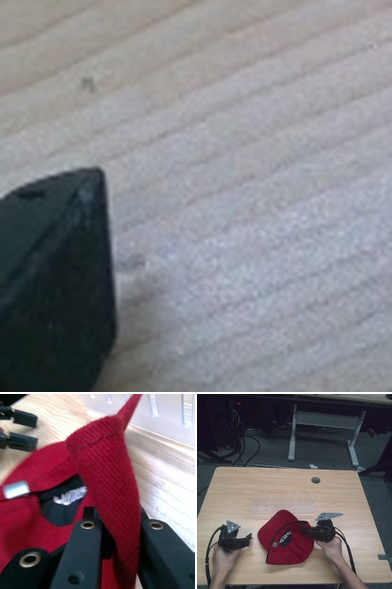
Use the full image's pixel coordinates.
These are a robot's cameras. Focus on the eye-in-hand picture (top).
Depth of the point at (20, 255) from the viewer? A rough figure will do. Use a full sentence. In this image, the depth of the point at (20, 255) is roughly 9 cm.
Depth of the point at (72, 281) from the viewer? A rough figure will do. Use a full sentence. In this image, the depth of the point at (72, 281) is roughly 11 cm.
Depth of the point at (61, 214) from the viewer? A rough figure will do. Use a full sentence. In this image, the depth of the point at (61, 214) is roughly 10 cm.
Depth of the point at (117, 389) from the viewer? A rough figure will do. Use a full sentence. In this image, the depth of the point at (117, 389) is roughly 14 cm.
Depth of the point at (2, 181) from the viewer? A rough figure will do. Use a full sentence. In this image, the depth of the point at (2, 181) is roughly 16 cm.
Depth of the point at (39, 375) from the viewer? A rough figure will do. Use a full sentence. In this image, the depth of the point at (39, 375) is roughly 9 cm.
